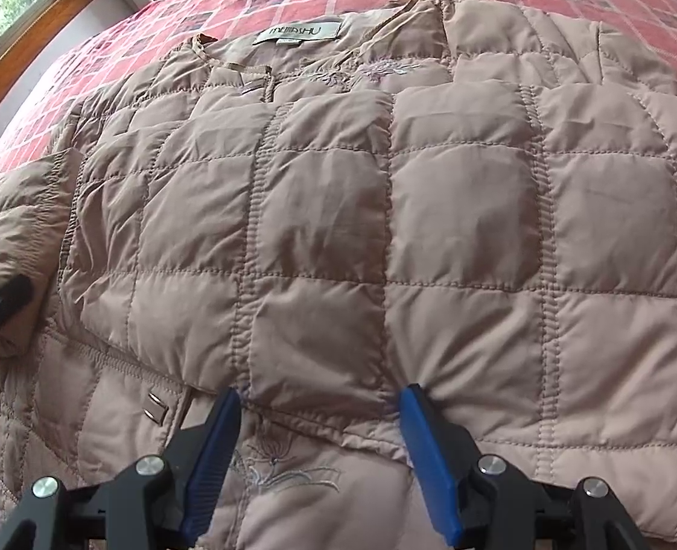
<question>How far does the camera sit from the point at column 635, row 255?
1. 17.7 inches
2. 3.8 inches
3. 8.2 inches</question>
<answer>2.</answer>
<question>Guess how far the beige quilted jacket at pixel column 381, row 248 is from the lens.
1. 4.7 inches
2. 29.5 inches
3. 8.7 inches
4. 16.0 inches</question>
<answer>1.</answer>
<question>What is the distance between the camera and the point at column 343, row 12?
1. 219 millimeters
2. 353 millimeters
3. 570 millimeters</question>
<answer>1.</answer>
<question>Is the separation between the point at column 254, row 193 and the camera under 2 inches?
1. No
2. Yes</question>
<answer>1.</answer>
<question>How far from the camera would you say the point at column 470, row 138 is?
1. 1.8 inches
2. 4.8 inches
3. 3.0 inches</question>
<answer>2.</answer>
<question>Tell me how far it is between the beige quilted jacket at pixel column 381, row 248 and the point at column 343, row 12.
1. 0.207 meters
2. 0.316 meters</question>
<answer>1.</answer>
